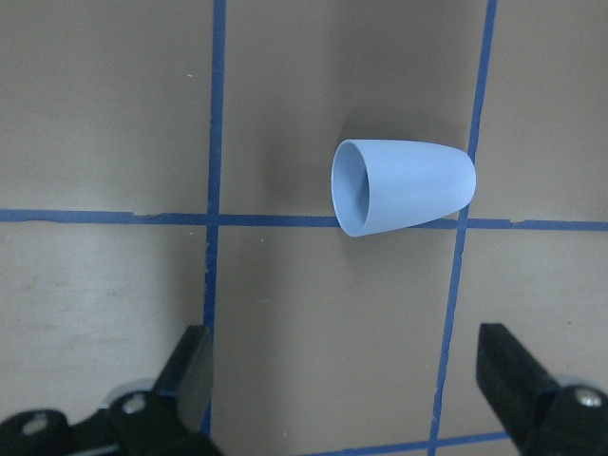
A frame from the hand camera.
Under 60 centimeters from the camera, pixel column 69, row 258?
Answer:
Yes.
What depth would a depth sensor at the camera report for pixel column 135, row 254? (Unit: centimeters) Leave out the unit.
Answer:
37.0
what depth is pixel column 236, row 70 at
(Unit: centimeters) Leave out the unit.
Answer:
36.1
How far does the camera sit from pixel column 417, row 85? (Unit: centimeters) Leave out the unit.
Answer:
40.0
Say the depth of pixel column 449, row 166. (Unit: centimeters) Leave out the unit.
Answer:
36.0
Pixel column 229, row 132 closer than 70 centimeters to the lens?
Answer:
Yes.
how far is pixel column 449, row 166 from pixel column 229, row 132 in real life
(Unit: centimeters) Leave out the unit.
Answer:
18.3
